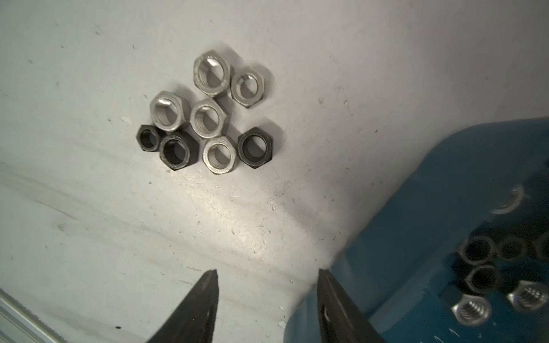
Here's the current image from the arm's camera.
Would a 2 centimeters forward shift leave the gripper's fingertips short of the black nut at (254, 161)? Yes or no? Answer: Yes
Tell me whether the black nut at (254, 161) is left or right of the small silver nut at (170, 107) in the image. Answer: right
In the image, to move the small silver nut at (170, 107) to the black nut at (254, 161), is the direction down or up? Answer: down
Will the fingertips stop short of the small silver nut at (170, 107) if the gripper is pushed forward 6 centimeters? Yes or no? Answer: Yes
